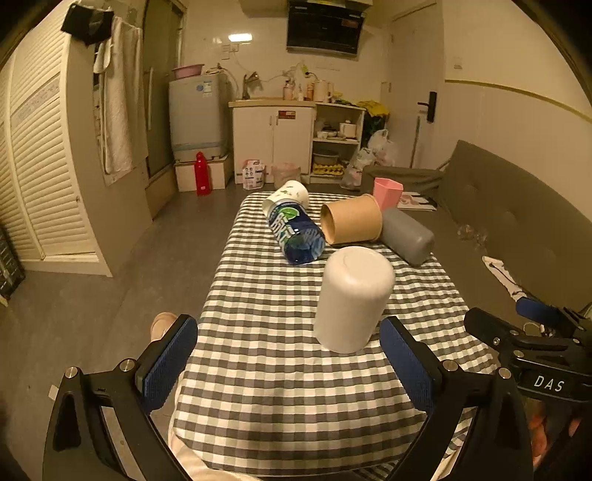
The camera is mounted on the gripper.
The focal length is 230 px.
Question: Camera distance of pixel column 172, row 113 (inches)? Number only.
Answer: 59.3

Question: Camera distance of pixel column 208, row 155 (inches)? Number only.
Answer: 70.6

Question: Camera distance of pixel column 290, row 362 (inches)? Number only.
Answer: 8.7

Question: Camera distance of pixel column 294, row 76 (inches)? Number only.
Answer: 70.6

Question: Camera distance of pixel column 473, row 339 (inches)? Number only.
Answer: 8.7

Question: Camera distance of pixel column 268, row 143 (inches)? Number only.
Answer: 73.3

